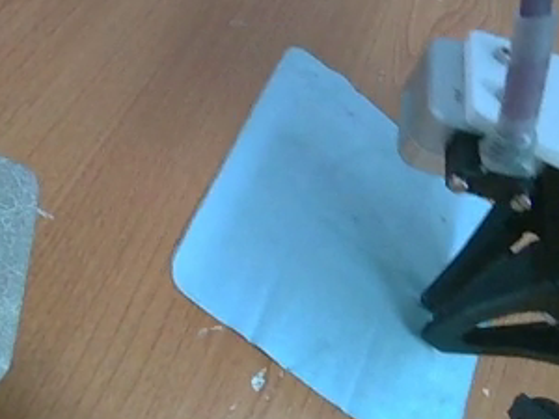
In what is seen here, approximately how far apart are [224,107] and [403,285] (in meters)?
0.11

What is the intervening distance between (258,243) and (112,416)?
0.292 feet

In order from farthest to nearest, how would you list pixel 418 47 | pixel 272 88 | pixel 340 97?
pixel 418 47, pixel 340 97, pixel 272 88

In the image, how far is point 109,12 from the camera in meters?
0.28

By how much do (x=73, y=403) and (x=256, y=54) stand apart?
6.61 inches

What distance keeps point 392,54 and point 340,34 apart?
3.2cm

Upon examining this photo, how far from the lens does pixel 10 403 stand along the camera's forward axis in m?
0.21

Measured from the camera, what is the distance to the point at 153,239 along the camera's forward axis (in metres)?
0.26

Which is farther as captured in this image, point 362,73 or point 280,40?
point 362,73

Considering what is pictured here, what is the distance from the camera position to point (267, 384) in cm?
27.0

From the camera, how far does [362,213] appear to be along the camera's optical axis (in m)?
0.32

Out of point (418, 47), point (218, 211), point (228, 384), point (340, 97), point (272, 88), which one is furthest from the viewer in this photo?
point (418, 47)

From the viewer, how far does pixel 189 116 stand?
0.29 m

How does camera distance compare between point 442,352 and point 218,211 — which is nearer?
point 218,211

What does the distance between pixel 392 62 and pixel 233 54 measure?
0.09 metres

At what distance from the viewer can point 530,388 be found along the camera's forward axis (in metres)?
0.35

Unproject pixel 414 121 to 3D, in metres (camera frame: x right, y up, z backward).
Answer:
(0.040, 0.026, -0.227)

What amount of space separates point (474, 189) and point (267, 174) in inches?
3.95

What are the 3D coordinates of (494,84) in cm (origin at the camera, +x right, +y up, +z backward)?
(6.2, 3.7, -22.5)

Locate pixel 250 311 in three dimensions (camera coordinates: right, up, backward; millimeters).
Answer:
(-11, -38, -275)

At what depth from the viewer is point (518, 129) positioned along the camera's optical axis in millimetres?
205

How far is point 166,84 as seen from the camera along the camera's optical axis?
0.29 m

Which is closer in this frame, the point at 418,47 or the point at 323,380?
the point at 323,380
